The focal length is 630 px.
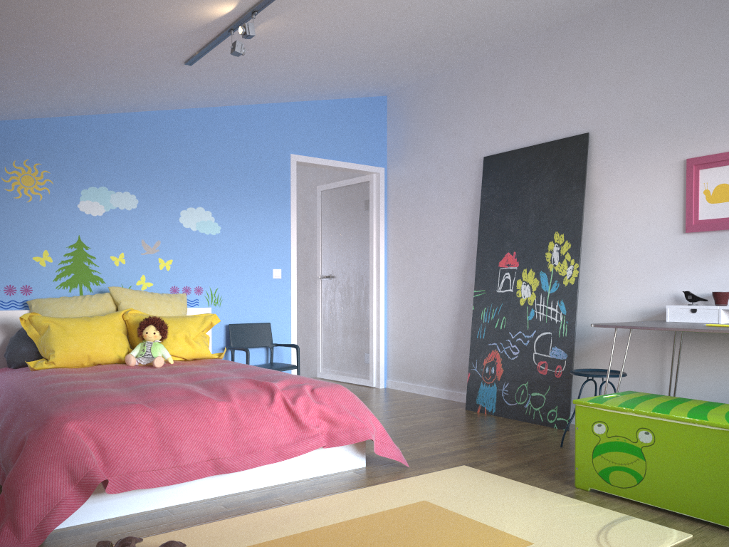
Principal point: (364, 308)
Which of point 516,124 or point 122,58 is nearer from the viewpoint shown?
point 122,58

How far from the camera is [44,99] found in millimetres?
3848

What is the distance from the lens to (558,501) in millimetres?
2766

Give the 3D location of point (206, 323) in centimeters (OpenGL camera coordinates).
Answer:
(-110, -10, -438)

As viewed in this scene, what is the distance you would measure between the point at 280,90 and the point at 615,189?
8.52ft

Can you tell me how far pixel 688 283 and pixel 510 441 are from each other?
1431 millimetres

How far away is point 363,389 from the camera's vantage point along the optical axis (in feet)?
19.8

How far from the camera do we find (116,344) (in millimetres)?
3982

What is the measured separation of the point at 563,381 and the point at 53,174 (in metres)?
3.78

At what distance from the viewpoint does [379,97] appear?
19.8ft

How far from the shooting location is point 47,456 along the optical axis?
2413 mm

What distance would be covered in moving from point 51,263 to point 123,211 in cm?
62

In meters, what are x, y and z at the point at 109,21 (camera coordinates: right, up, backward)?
(-1.12, 1.26, -2.77)

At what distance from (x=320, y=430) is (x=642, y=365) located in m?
2.22

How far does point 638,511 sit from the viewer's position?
2.66 m

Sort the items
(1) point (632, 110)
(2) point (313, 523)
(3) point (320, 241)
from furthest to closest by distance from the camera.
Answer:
1. (3) point (320, 241)
2. (1) point (632, 110)
3. (2) point (313, 523)

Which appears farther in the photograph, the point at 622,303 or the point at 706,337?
the point at 622,303

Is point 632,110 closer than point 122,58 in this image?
No

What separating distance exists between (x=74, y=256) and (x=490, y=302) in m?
3.07

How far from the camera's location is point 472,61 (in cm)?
518

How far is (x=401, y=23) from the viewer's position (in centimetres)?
368

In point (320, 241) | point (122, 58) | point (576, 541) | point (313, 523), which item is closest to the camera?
point (576, 541)

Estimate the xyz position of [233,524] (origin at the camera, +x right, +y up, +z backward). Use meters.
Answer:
(-0.52, -0.86, -2.49)
